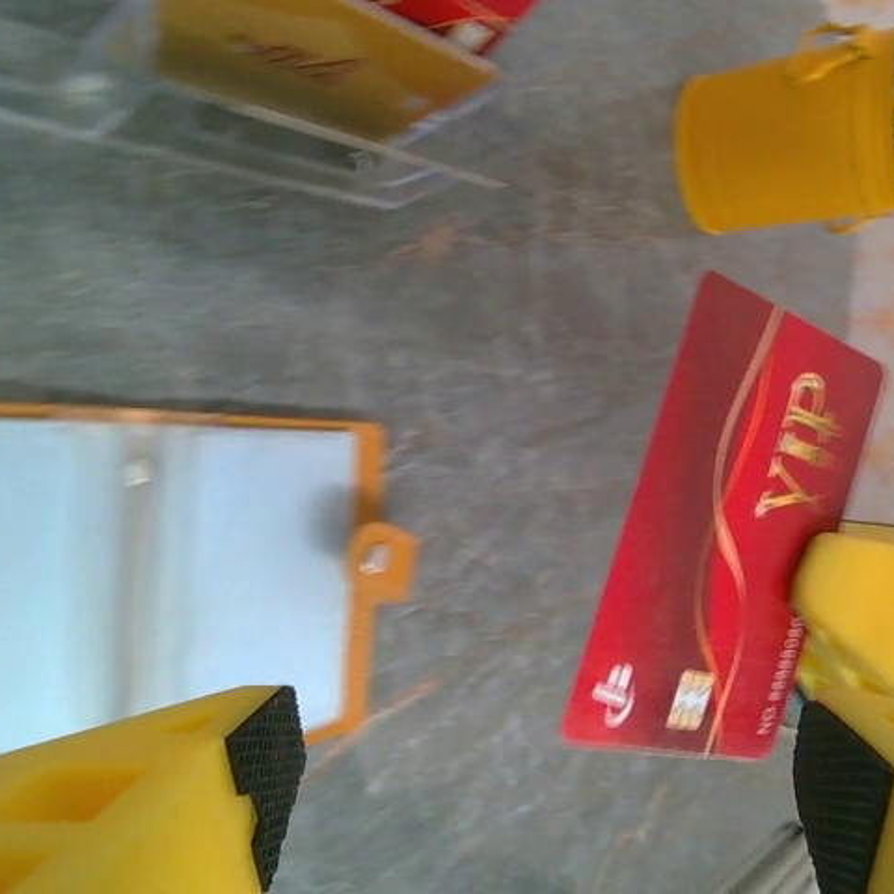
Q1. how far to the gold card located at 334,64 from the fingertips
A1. 17.6 centimeters

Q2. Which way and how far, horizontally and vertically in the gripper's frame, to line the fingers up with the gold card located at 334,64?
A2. left: 5.7 centimeters and up: 8.0 centimeters

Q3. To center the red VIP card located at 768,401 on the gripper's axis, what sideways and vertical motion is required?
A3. right: 4.0 centimeters and up: 2.1 centimeters

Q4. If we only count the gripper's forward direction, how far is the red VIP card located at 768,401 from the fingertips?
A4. 5.7 centimeters

